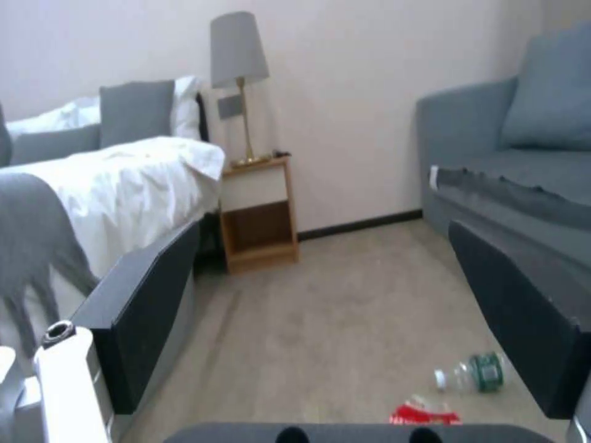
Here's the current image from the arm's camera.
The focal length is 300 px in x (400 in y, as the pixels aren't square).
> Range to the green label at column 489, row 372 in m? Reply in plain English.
Roughly 0.7 m.
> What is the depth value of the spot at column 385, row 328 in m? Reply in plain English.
The camera is 1.0 m from the spot at column 385, row 328.
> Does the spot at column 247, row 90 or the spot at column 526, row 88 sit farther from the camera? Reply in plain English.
The spot at column 247, row 90 is further away.
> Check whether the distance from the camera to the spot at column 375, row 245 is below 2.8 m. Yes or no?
Yes
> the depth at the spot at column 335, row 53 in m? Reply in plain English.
It's about 1.8 m away.
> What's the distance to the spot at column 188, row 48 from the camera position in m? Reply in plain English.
Roughly 1.8 m.
